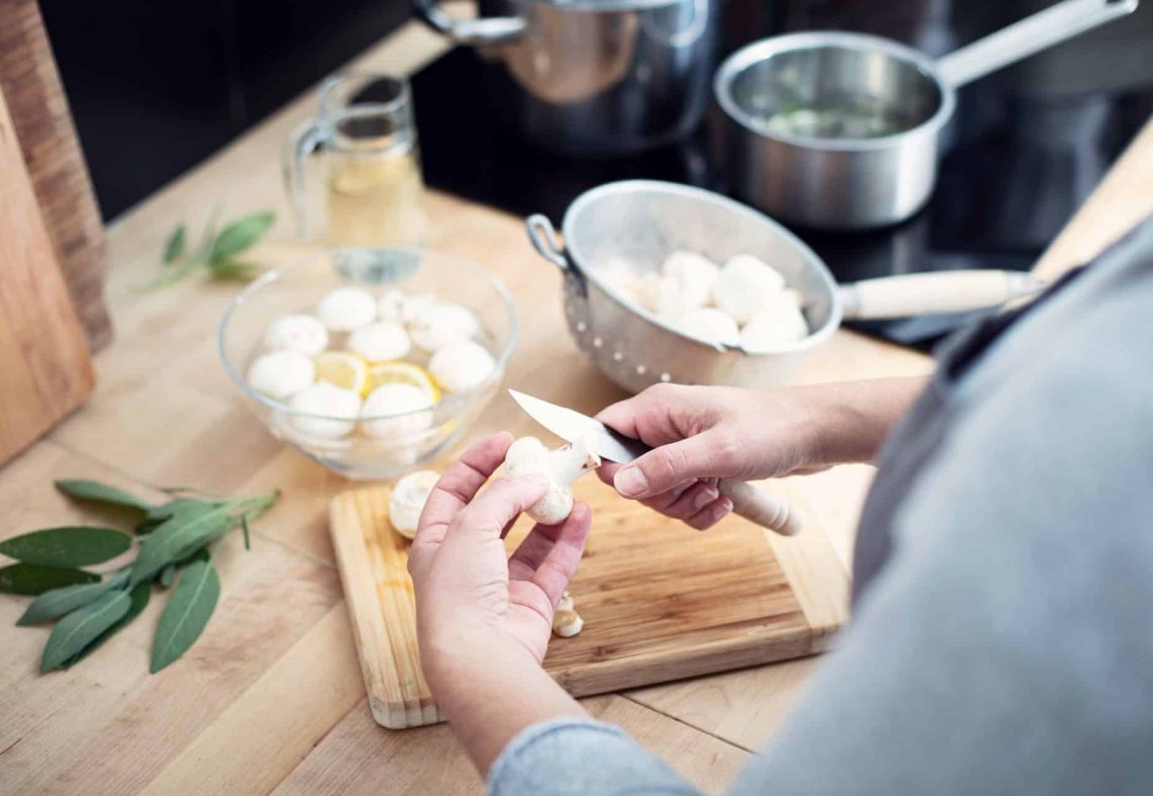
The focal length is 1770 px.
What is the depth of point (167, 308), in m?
1.278
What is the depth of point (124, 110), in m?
1.343
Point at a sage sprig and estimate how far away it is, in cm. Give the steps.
Pixel: (213, 249)
Opposite edges: (145, 286), (274, 222)
Size in the image = sqrt((274 - 145)^2 + (286 - 222)^2) = 144 px
Real size: about 10.7 cm
Depth = focal length * real size / size in the image = 1770 * 10.7 / 144 = 131.5 cm
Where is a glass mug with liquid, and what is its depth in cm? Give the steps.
Pixel: (359, 167)
Opposite edges: (361, 73), (361, 260)
Size in the image = 260 - 73 = 187 px
Real size: about 13.7 cm
Depth = focal length * real size / size in the image = 1770 * 13.7 / 187 = 129.7 cm
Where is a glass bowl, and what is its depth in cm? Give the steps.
Pixel: (372, 279)
Opposite edges: (220, 358), (516, 342)
Size in the image = sqrt((516 - 220)^2 + (358 - 342)^2) = 296 px
Real size: about 19.8 cm
Depth = focal length * real size / size in the image = 1770 * 19.8 / 296 = 118.4 cm
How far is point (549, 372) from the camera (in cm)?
122.5
